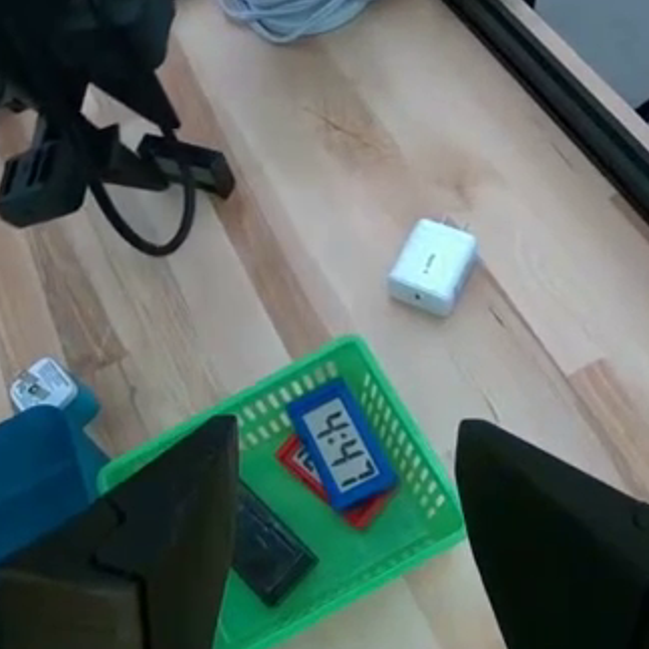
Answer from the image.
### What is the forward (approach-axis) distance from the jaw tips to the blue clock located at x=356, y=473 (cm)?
Estimated 19.1 cm.

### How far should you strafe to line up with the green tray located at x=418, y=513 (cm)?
My estimate is 5.6 cm to the right.

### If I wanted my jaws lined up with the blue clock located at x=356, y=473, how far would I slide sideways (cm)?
About 2.3 cm to the right.

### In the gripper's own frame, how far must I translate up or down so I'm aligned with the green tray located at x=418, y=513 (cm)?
Move 15.1 cm down.

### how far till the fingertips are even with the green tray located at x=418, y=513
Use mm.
191 mm forward.

